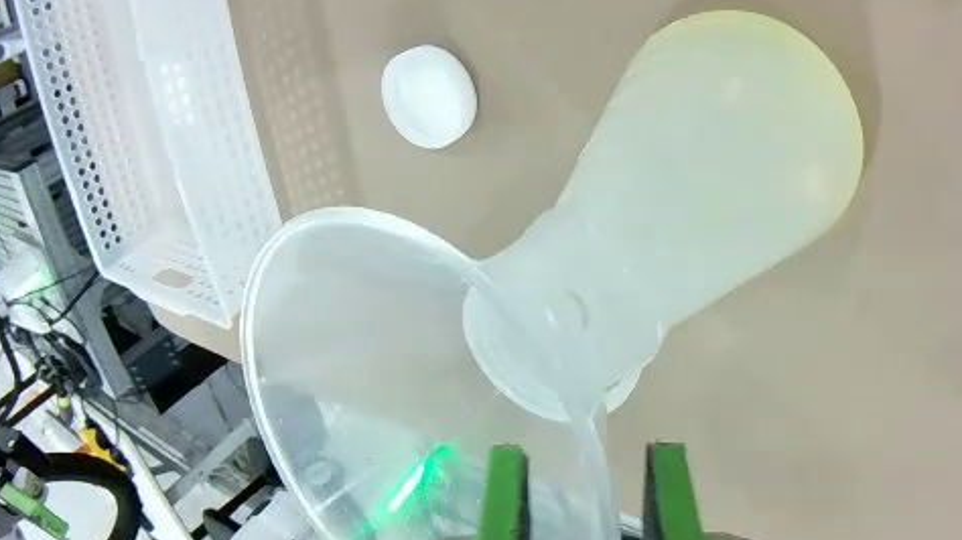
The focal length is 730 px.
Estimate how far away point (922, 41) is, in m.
0.240
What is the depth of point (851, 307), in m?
0.313
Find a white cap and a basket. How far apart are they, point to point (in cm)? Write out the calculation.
White cap: at (429, 96), depth ≈ 36.6 cm
Basket: at (114, 126), depth ≈ 53.2 cm
Gap in the image plane ≈ 31.4 cm
Depth gap = 53.2 − 36.6 = 16.6 cm
Total distance = √(gap in the image plane² + depth gap²) = √(31.4² + 16.6²) = 35.5 cm
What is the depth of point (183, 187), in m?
0.408
